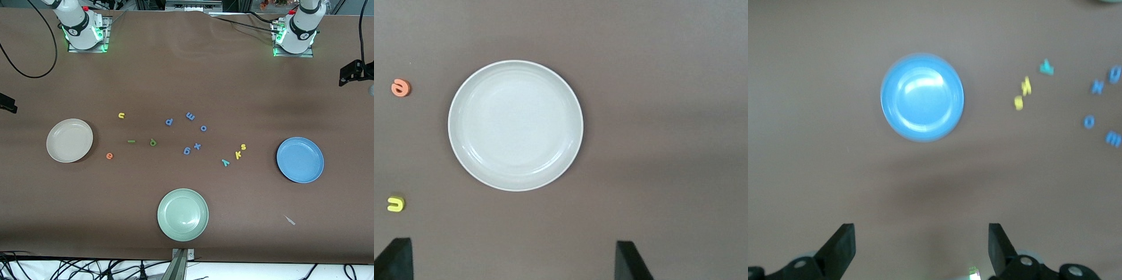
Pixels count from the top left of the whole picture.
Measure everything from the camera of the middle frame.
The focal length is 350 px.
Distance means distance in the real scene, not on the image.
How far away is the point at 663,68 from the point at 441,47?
0.330m

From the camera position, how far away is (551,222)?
57.3 cm

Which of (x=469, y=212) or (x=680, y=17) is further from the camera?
(x=469, y=212)

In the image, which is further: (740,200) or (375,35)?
(740,200)

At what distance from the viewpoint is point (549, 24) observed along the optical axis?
1.613ft

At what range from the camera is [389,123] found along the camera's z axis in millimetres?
516

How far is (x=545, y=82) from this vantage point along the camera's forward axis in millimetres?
503

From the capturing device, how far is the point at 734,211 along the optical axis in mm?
581

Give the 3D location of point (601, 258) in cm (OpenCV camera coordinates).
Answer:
(6.7, 19.8, 59.4)

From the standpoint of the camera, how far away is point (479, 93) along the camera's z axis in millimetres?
504

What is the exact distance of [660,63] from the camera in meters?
0.515

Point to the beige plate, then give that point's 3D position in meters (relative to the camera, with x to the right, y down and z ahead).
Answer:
(515, 126), at (-0.070, -0.021, 0.524)

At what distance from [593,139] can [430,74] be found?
265 millimetres

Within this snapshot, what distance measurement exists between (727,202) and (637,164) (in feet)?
0.534

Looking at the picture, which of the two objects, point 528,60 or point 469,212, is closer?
point 528,60

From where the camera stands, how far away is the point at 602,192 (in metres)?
0.563

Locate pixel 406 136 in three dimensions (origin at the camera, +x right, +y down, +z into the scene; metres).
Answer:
(-0.241, -0.005, 0.523)

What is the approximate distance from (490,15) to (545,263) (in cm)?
41.0
